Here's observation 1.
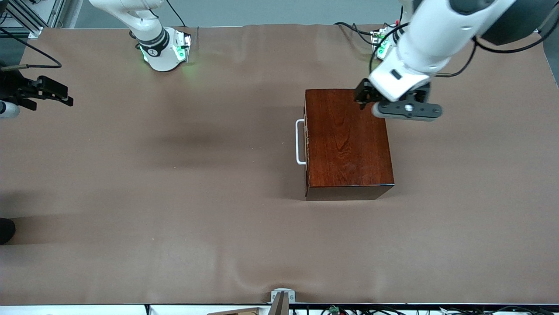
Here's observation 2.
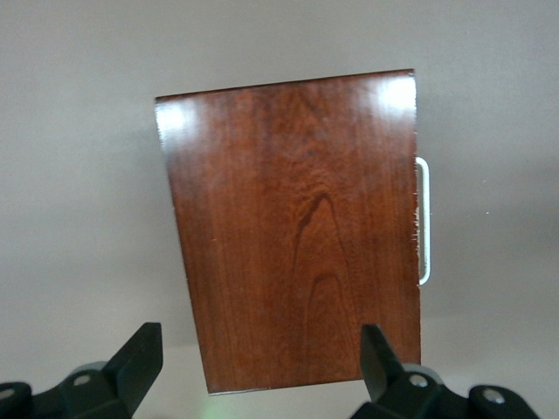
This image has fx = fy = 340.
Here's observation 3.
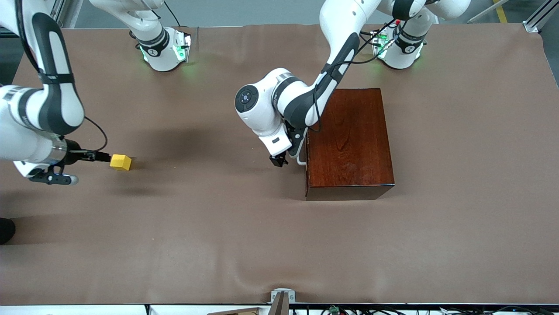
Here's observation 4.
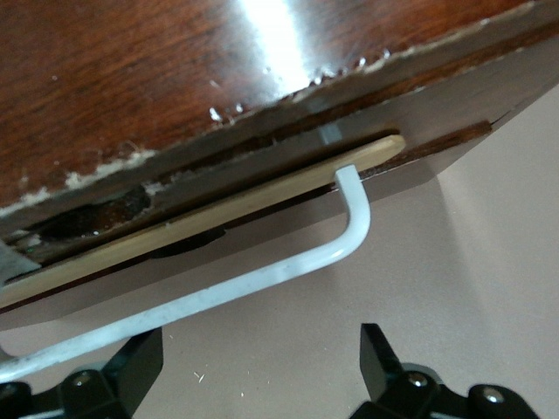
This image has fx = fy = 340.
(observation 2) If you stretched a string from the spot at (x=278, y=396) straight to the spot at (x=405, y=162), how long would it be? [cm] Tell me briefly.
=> Roughly 52.6 centimeters.
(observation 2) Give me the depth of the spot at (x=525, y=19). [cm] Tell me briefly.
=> Roughly 51.6 centimeters from the viewpoint.
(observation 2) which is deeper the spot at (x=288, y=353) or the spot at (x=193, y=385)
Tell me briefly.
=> The spot at (x=193, y=385) is further away.
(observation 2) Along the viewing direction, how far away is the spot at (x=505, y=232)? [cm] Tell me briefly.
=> 58.8 centimeters, roughly.
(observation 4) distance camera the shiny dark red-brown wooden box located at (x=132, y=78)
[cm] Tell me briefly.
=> 7.6 centimeters.
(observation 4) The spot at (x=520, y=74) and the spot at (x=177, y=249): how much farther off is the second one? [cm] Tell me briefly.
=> The gap is 6.7 centimeters.
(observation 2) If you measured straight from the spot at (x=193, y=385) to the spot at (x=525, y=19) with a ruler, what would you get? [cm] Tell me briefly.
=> ~84.0 centimeters
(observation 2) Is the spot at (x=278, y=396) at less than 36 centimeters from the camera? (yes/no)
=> no
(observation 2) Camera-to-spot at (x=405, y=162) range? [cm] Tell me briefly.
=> Approximately 35.0 centimeters.
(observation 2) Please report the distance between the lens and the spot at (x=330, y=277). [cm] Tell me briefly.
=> 37.4 centimeters.
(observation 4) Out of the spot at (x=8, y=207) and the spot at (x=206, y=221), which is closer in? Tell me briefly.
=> The nearer one is the spot at (x=8, y=207).
